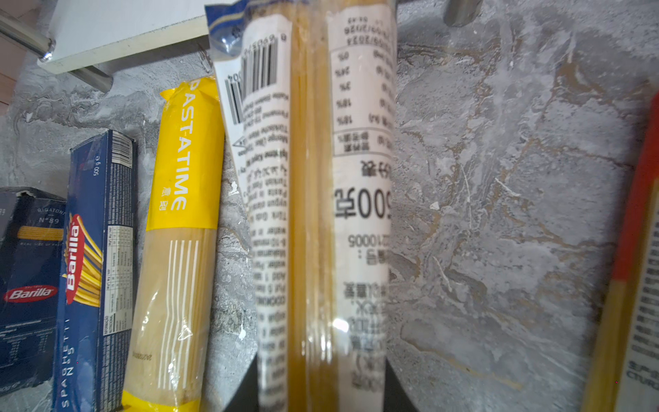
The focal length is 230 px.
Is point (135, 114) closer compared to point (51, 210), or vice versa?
point (51, 210)

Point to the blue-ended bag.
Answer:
(310,179)

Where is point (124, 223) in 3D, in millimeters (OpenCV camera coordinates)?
(-205, 22, 249)

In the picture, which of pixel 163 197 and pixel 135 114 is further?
pixel 135 114

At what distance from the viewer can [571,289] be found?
134 millimetres

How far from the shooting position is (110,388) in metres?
0.202

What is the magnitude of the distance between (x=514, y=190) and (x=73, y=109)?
0.580 m

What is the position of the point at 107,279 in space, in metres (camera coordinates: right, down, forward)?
(-0.200, 0.071, 0.223)

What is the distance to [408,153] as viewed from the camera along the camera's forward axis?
17.9 centimetres

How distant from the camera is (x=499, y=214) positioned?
152 millimetres

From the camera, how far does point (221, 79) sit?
3.85 inches

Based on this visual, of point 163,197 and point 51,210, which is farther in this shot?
point 51,210

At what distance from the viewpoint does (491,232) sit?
152 millimetres

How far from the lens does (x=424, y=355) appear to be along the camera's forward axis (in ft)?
0.495

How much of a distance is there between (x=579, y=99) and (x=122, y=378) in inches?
16.34

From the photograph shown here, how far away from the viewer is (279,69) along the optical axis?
6.9cm

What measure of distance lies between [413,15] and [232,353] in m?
0.315

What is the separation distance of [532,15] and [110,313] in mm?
423
